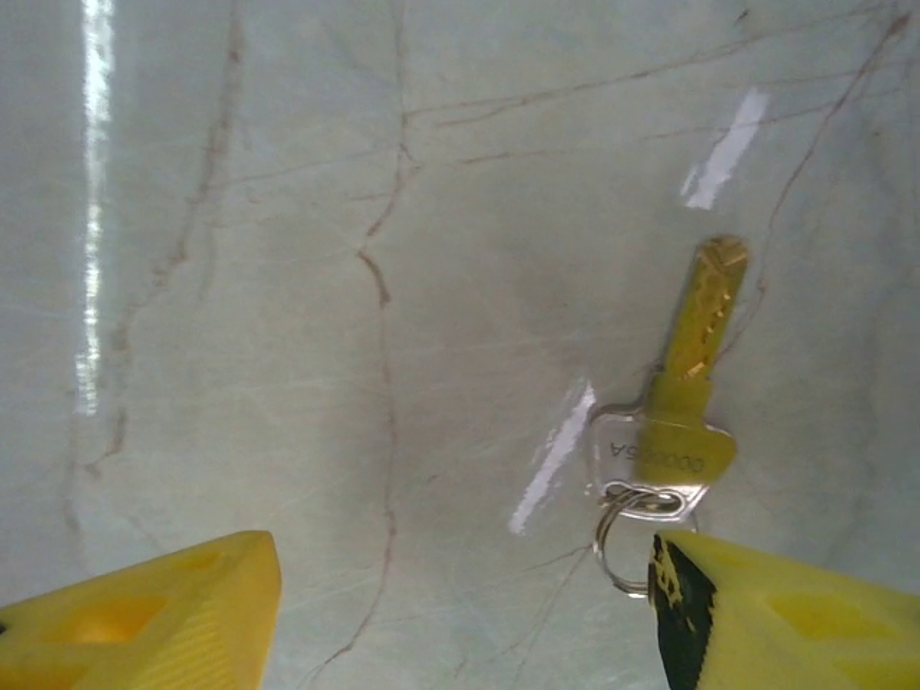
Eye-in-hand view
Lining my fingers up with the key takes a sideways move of 3 centimetres right.
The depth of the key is 10 centimetres.
